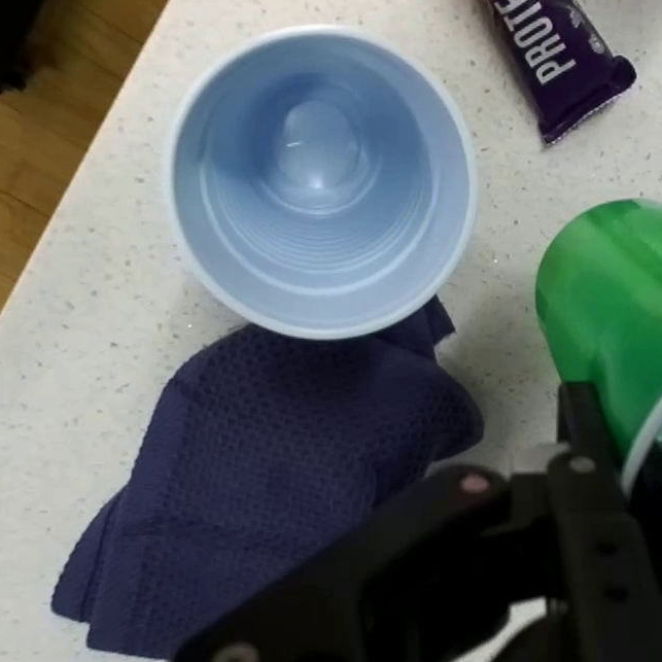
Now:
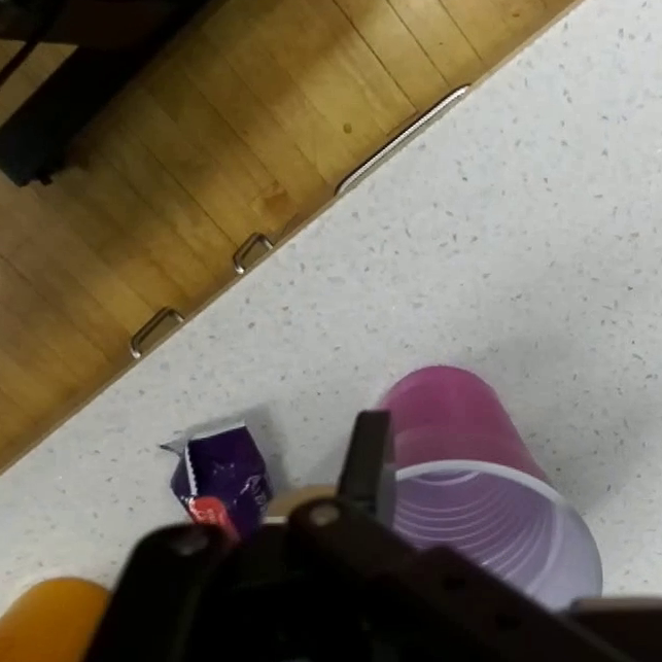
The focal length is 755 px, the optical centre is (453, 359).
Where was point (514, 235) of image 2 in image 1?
out of view
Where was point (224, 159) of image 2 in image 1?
hidden
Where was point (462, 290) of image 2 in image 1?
out of view
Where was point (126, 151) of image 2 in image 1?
[89, 34]
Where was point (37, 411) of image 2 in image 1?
hidden
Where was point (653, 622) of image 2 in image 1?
on the gripper
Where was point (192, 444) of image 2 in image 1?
out of view
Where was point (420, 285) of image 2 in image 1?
out of view
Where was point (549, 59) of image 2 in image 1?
out of view
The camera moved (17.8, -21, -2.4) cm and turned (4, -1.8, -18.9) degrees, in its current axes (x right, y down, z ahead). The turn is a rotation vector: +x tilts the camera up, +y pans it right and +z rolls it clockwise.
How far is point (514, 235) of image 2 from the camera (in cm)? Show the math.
Same point in image 1: out of view, so can't triangulate
Depth by eye: about 31.5 cm
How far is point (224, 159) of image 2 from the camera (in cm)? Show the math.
Same point in image 1: hidden, so can't triangulate
Depth by eye: about 115.6 cm
